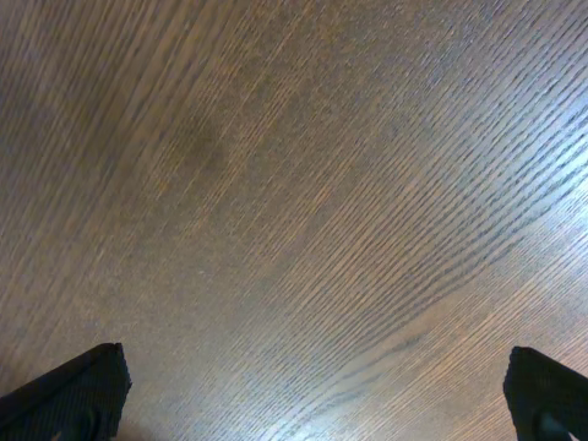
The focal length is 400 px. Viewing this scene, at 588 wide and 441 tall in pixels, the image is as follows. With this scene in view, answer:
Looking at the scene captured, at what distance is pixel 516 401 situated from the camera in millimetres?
88

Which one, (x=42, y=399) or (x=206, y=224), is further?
(x=206, y=224)

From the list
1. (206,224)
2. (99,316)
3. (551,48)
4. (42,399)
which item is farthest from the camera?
(99,316)

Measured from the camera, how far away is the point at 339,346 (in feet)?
0.74

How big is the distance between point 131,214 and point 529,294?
21.0 centimetres

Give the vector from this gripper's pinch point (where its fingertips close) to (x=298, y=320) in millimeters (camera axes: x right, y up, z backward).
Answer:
(-2, -20, -124)

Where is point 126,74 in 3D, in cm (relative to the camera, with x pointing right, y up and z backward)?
(-7.2, 6.4, -17.5)

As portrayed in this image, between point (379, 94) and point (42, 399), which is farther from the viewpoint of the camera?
point (379, 94)

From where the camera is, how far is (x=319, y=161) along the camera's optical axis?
18.3 cm

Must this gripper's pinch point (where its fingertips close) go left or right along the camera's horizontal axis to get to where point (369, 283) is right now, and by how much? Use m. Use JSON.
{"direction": "right", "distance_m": 0.035}

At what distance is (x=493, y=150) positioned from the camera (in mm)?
176

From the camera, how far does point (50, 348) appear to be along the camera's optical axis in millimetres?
240

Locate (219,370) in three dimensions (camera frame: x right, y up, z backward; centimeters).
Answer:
(-4.3, -8.9, -23.7)

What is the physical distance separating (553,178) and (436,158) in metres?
0.06

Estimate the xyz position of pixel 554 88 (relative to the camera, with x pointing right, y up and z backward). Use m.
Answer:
(0.112, 0.057, -0.164)

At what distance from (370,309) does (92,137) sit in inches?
6.37

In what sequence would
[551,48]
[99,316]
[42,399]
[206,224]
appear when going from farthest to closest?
[99,316] > [206,224] > [551,48] > [42,399]

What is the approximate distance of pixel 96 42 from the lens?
0.559 feet

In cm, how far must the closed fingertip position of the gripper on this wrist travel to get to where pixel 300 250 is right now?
10.9

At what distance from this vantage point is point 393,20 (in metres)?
0.16

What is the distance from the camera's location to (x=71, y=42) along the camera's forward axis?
0.562ft

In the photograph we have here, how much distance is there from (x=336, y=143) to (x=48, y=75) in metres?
0.13

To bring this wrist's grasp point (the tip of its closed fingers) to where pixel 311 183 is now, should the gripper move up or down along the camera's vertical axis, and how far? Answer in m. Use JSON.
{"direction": "up", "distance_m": 0.052}

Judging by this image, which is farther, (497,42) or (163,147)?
(163,147)

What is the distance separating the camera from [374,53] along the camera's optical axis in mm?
164

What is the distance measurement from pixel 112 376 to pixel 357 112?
0.445 ft
